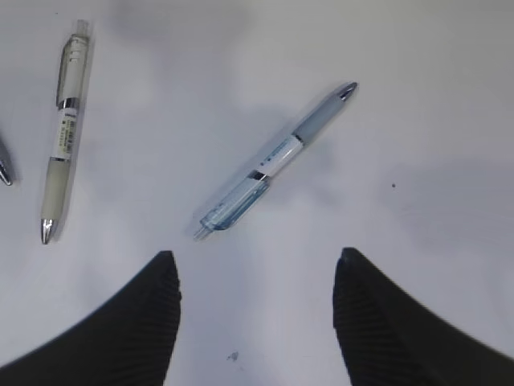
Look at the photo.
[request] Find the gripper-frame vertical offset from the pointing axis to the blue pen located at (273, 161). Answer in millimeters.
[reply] The TCP, moving up or down in the gripper's own frame to center on the blue pen located at (273, 161), needs to go 22 mm down.
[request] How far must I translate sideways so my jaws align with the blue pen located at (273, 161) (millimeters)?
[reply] Roughly 15 mm to the right for the blue pen located at (273, 161).
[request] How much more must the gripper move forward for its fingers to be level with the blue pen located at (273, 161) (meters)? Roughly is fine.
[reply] 0.13 m from the fingertips.
